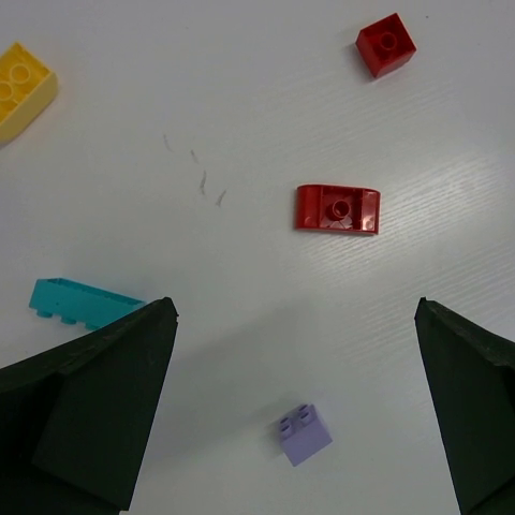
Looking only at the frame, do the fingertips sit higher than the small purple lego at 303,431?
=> yes
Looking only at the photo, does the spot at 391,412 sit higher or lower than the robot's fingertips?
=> lower
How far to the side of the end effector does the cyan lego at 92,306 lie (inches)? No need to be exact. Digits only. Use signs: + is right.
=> -5
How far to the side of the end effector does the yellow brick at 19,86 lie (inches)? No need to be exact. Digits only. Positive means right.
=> -8
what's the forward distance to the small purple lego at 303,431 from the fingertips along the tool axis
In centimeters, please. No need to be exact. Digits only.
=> 1
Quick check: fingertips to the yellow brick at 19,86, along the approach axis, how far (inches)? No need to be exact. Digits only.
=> 7
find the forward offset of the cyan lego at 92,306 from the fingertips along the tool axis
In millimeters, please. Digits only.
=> 71
